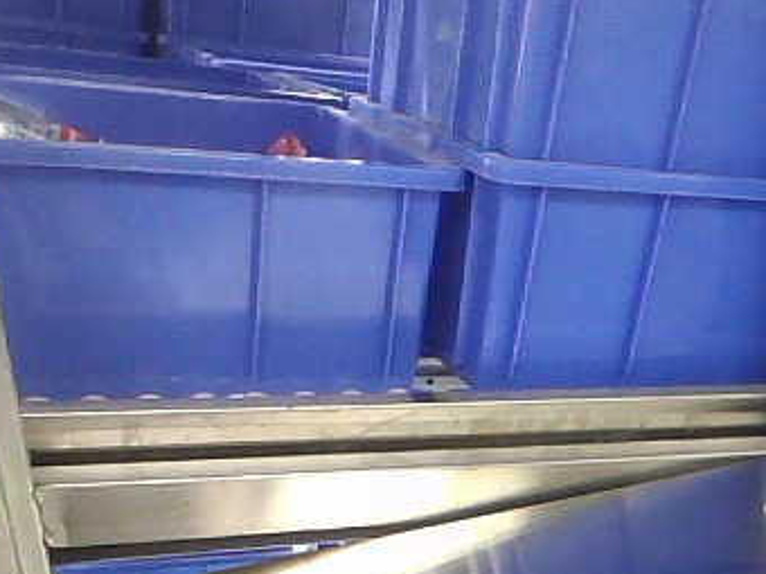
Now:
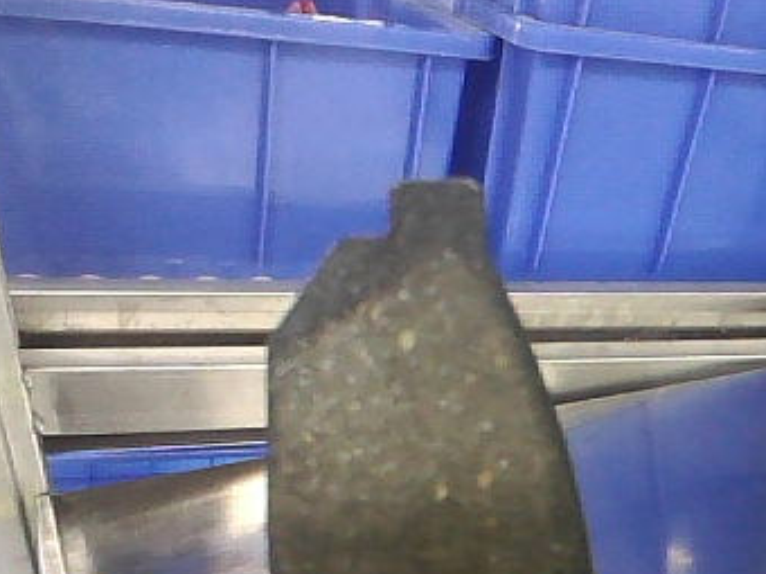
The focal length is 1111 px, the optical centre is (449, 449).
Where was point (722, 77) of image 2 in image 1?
[676, 201]
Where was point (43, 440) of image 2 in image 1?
[52, 552]
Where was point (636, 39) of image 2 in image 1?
[595, 170]
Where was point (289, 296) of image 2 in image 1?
[281, 410]
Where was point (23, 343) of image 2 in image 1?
[34, 461]
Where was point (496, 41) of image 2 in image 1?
[468, 175]
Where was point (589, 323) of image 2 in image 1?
[563, 426]
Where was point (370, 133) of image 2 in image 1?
[354, 259]
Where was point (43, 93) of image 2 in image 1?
[53, 232]
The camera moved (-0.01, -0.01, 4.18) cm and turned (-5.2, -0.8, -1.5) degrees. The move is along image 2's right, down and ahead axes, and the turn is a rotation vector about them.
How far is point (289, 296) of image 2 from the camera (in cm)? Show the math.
In image 1: (281, 410)
Lens distortion: small
Without the rotation = (281, 410) rotated by (5.2, 0.8, 1.5) degrees = (298, 304)
Shift in x = 298 − 289 = 9 px, too small to triangulate
Depth ≈ 65.8 cm
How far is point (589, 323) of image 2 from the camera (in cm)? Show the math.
In image 1: (563, 426)
Lens distortion: small
Without the rotation = (563, 426) rotated by (5.2, 0.8, 1.5) degrees = (581, 328)
Shift in x = 581 − 589 = -8 px, too small to triangulate
Depth ≈ 74.2 cm
